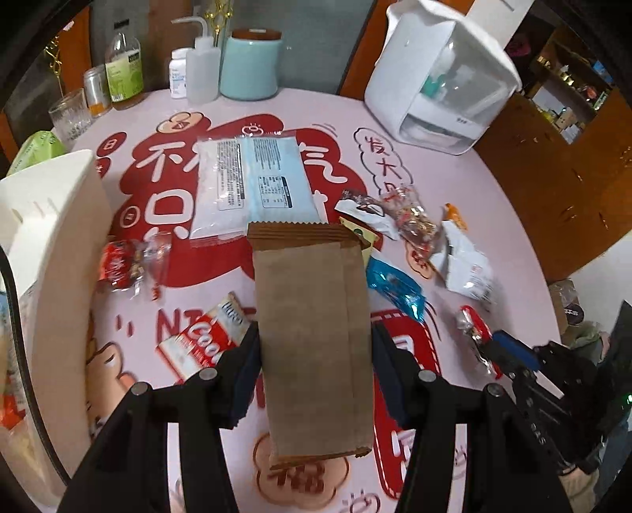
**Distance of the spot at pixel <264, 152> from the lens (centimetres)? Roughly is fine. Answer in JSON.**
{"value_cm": 25}

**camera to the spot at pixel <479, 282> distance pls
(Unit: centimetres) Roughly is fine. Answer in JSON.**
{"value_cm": 24}

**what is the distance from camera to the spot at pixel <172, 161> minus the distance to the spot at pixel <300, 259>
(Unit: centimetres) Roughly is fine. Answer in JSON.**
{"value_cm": 14}

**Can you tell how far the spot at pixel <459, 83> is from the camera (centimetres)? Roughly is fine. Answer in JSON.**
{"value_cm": 28}

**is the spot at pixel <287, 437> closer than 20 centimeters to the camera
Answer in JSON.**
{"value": true}

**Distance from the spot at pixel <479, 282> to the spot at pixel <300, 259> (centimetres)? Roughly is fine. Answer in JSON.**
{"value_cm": 23}

